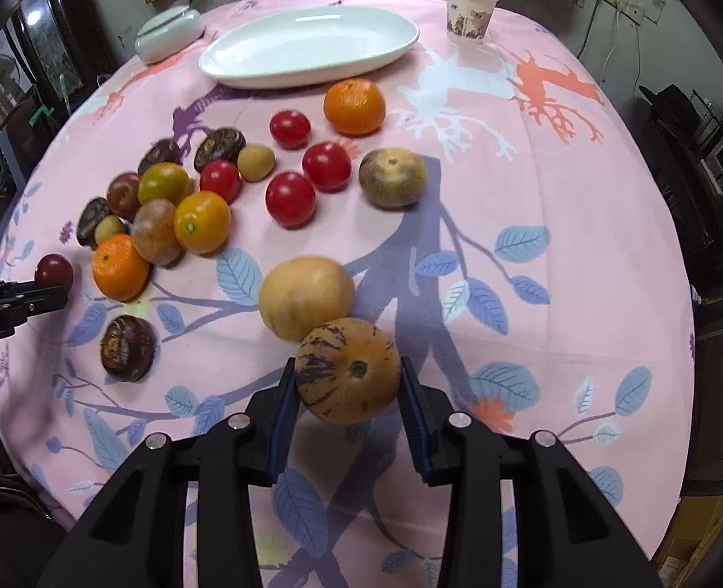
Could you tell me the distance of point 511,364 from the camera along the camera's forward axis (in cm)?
14.2

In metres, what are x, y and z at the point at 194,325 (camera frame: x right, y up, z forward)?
(-0.099, -0.019, 0.154)

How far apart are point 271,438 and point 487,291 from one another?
0.137m

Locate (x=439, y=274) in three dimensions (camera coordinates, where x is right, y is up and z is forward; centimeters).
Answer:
(4.4, 1.1, 16.3)

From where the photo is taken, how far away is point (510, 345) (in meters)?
0.146

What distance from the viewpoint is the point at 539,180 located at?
0.183 meters

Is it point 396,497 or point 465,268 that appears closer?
point 396,497

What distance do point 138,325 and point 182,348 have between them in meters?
0.034

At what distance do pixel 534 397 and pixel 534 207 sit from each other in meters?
0.127

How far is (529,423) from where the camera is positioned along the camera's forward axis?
0.129 m

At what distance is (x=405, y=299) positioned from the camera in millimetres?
159

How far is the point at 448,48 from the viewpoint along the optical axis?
0.842 ft

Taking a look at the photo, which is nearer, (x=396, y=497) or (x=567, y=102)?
(x=396, y=497)

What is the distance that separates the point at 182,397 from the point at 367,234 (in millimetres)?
147

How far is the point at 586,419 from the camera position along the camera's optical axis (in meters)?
0.123

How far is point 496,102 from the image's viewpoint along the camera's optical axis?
0.705ft

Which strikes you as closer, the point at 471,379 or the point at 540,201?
the point at 471,379

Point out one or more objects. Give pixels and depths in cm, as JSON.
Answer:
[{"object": "striped melon", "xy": [349, 370], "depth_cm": 9.8}, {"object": "plate", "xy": [307, 47], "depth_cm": 25.7}]
